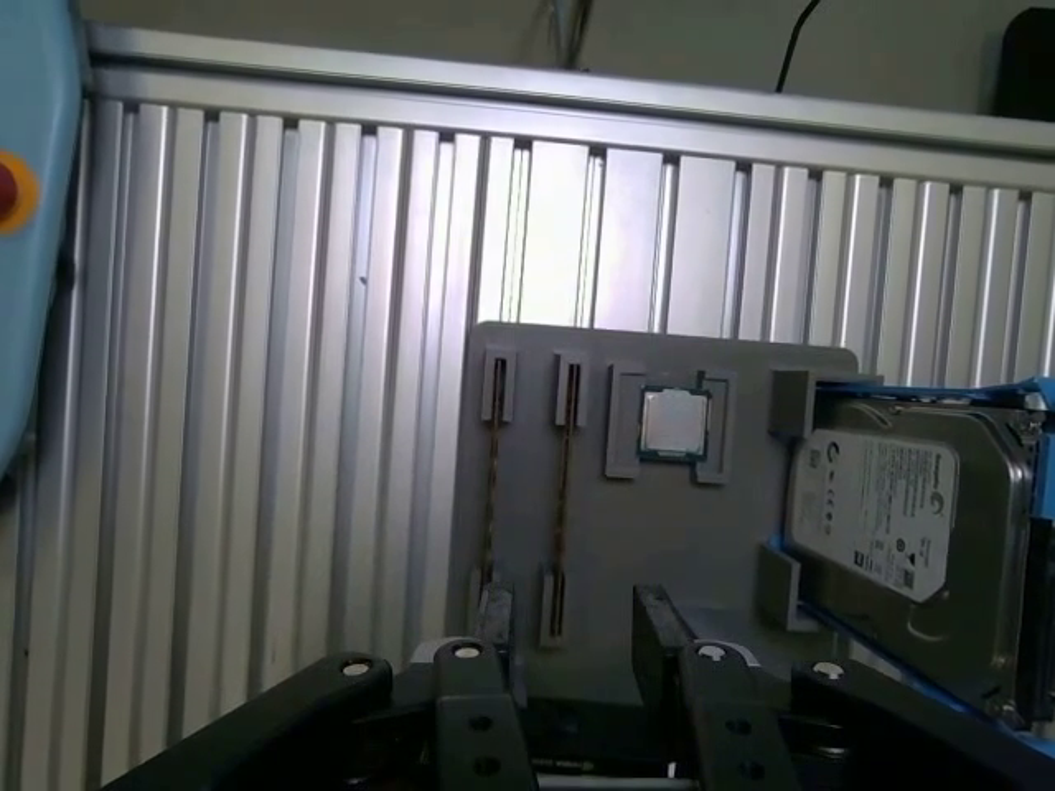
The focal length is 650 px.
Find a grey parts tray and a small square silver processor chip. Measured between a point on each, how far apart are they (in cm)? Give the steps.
Grey parts tray: at (679, 523), depth ≈ 34.2 cm
Small square silver processor chip: at (671, 411), depth ≈ 32.8 cm
Offset across the image ≈ 5.9 cm
Depth offset = 34.2 - 32.8 = 1.4 cm
Straight-line distance = √(offset across the image² + depth offset²) = √(5.9² + 1.4²) = 6.1 cm
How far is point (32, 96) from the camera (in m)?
0.286
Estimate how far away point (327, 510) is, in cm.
33.9
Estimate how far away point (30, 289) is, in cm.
29.1
